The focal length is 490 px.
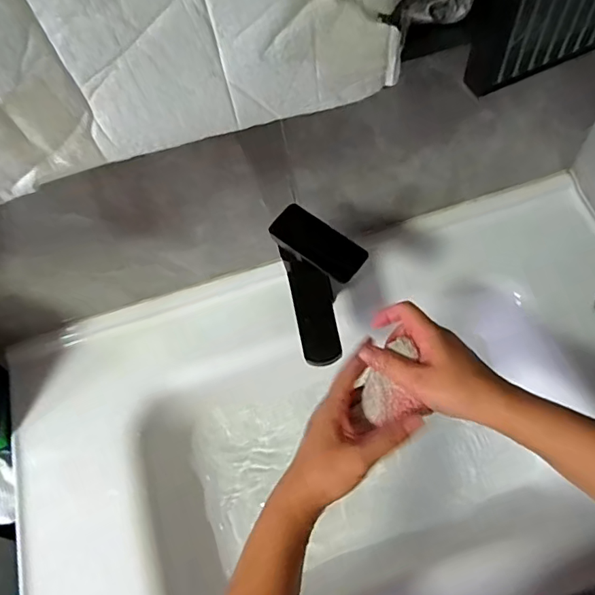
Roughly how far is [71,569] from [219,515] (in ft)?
0.554

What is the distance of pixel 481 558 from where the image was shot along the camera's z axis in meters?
0.581

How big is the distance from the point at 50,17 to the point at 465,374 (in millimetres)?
353

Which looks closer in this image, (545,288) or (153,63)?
(153,63)

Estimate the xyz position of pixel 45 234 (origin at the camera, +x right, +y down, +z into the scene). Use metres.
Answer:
(-0.251, -0.061, 0.521)

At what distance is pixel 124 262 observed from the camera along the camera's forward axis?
591mm

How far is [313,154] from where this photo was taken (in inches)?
20.72

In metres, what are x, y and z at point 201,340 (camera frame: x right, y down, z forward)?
(-0.123, 0.059, 0.656)

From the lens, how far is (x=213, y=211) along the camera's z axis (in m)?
0.562

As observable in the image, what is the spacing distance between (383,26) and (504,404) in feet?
0.938

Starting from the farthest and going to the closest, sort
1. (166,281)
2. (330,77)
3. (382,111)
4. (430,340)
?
(166,281) → (382,111) → (430,340) → (330,77)

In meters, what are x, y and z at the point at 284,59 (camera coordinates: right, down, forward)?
(-0.006, -0.137, 0.295)

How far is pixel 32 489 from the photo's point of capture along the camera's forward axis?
1.874 feet

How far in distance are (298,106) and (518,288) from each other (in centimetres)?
41.5

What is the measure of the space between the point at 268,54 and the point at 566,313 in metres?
0.483

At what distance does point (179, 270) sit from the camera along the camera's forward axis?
63.2 centimetres

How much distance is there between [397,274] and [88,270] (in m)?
0.376

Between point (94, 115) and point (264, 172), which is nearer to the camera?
point (94, 115)

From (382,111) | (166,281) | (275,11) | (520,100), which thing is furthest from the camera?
(166,281)

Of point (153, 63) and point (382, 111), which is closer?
point (153, 63)

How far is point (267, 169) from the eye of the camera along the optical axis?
0.528 m

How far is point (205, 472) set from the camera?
2.113ft

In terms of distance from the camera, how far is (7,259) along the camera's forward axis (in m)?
0.531
